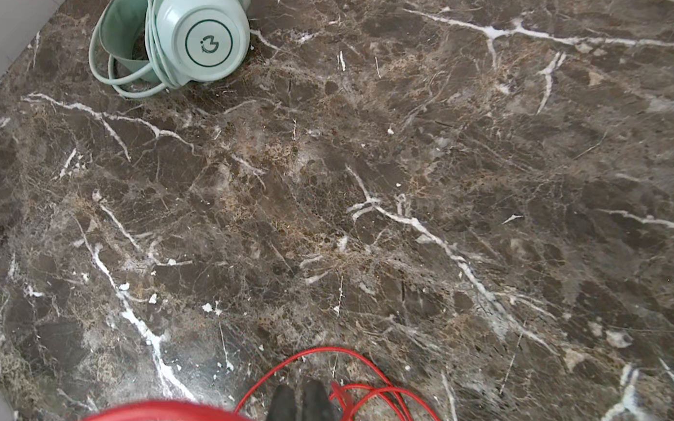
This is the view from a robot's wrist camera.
(1) Please compare the spot at [215, 121] and the spot at [137, 306] and say which is nearer to the camera.
Solution: spot at [137, 306]
(2) The spot at [216, 10] — depth? (Unit: cm)
Solution: 32.3
(3) What distance separates the spot at [343, 214] from the camera? (Unit: cm)
Solution: 32.8
